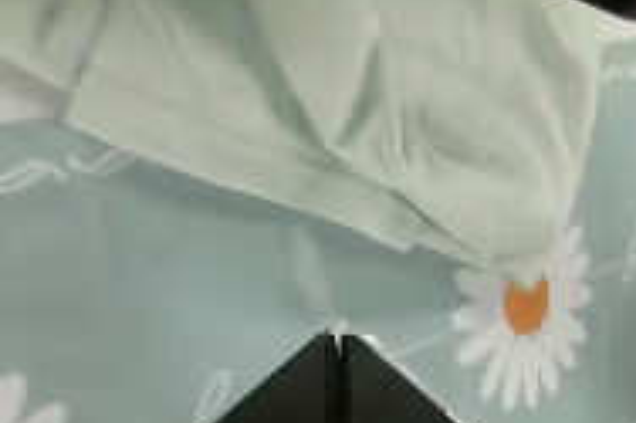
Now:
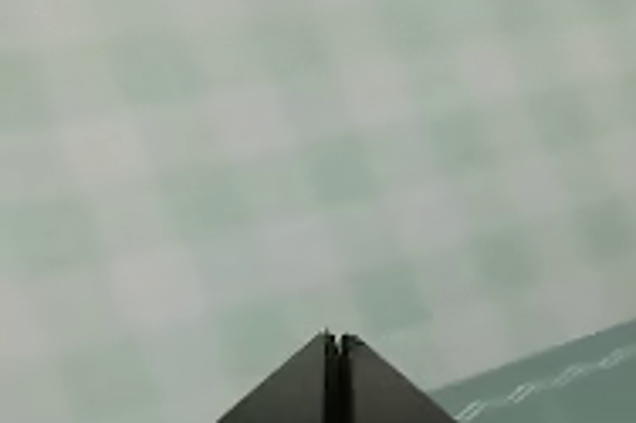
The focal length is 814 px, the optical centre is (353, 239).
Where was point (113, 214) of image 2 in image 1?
out of view
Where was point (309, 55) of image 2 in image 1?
out of view
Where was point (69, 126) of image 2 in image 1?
out of view
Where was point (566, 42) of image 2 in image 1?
out of view
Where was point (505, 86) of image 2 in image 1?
out of view
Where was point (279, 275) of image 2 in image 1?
out of view
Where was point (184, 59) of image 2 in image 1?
out of view
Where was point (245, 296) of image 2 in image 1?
out of view
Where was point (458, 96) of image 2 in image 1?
out of view
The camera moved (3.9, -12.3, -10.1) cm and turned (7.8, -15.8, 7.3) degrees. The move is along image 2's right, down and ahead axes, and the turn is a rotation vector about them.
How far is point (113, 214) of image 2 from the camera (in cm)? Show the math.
Same point in image 1: out of view, so can't triangulate
Depth by eye ≈ 40.8 cm
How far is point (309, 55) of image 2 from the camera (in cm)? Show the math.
Same point in image 1: out of view, so can't triangulate
Depth by eye ≈ 46.5 cm
